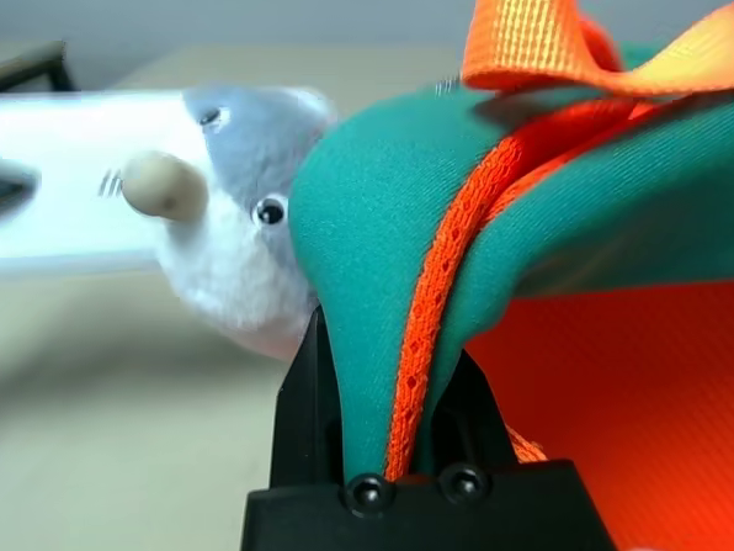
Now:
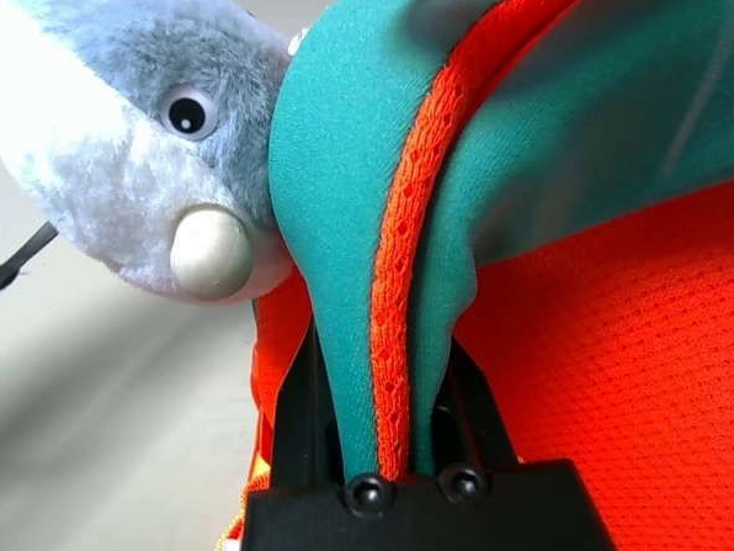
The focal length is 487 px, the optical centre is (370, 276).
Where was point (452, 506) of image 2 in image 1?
on the gripper
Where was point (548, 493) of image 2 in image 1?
on the gripper
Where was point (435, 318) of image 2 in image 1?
moved
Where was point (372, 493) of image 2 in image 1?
on the gripper
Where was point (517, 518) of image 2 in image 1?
on the gripper
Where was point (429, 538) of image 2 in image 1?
on the gripper
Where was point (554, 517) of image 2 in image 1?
on the gripper
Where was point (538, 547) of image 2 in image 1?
on the gripper
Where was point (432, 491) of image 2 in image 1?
on the gripper
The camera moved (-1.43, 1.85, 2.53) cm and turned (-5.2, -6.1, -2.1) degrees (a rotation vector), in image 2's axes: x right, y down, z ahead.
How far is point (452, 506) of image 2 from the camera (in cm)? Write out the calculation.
Same point in image 1: it moves with the camera, so can't triangulate
Depth by eye ≈ 6.8 cm
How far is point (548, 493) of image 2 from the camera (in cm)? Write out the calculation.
Same point in image 1: it moves with the camera, so can't triangulate
Depth by eye ≈ 6.9 cm
